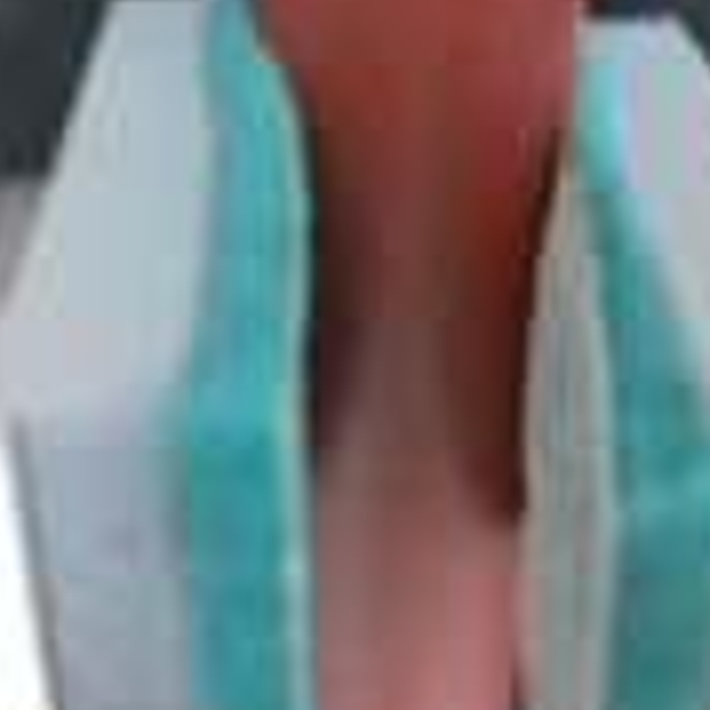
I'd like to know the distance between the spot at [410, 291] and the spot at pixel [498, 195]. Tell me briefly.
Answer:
~0.3 in
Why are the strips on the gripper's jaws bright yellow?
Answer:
They're teal, not yellow.
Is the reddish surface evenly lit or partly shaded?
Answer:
Partly shaded.
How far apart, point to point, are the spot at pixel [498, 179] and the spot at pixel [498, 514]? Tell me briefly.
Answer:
Around 0.8 in.
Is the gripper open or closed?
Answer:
Open, with its jaws apart.
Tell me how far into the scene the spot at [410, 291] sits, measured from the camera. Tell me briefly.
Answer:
About 2.6 in from the camera.
